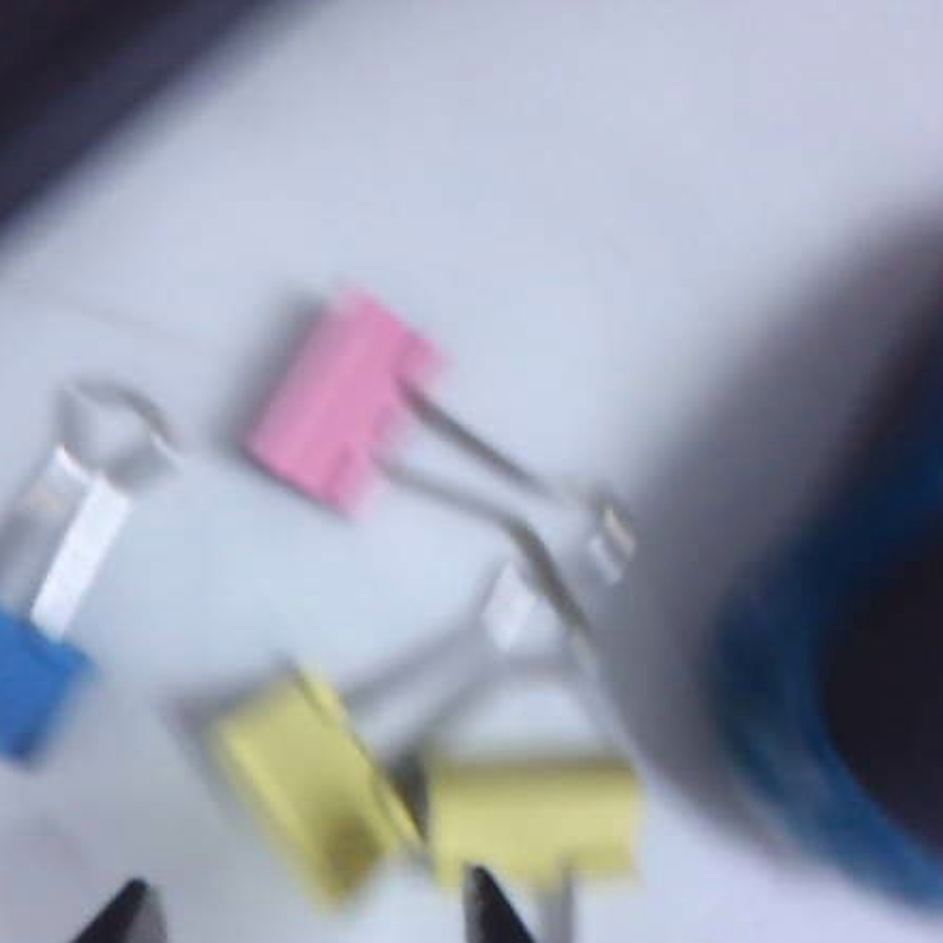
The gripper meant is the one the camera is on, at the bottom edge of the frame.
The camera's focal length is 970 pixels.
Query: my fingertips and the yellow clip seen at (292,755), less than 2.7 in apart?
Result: yes
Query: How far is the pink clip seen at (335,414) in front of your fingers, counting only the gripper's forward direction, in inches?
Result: 2.0
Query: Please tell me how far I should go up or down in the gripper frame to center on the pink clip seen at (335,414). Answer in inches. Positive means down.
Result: -1.2
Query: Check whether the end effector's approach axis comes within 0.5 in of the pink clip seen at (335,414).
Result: no
